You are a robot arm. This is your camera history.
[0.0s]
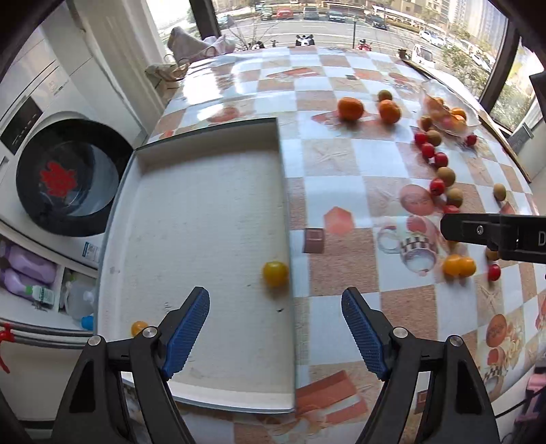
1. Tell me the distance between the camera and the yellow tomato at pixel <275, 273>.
~6.7 inches
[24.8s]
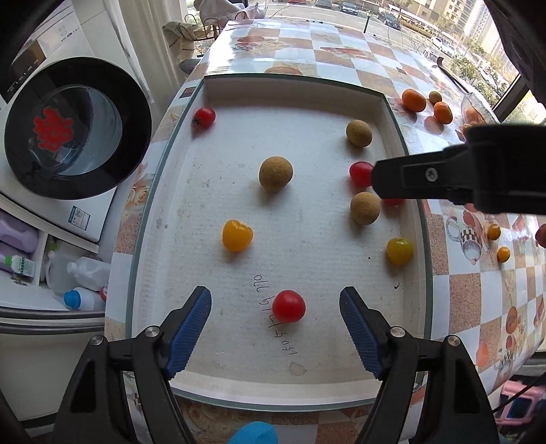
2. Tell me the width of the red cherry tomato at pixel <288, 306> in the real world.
~0.9 inches
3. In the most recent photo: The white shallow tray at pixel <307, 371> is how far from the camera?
~5.1 inches
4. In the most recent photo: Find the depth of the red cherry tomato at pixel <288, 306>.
~5.0 inches
